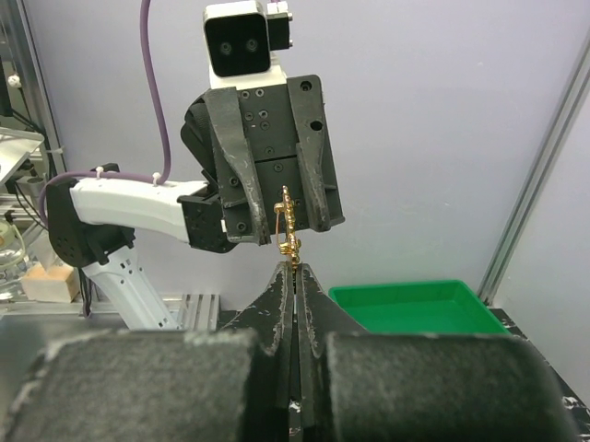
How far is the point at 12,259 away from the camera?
0.832m

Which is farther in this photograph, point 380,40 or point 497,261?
point 497,261

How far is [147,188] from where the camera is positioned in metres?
0.413

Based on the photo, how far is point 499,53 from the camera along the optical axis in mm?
693

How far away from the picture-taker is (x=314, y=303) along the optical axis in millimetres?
99

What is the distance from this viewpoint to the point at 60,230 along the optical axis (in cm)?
46.0

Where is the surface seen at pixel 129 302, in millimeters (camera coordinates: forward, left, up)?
(512, 241, -111)

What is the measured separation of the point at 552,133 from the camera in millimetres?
770

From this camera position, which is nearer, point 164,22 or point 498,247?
point 164,22

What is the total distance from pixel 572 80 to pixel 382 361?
0.939m

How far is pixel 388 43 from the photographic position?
2.176ft

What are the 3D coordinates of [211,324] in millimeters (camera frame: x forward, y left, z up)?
(813, 196, -225)

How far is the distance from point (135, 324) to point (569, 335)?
849 mm

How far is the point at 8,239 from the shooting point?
0.832 metres

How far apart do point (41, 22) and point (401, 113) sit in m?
0.659

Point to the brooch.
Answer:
(289, 231)

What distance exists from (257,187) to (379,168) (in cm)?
62.8

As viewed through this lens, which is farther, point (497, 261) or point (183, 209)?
point (497, 261)
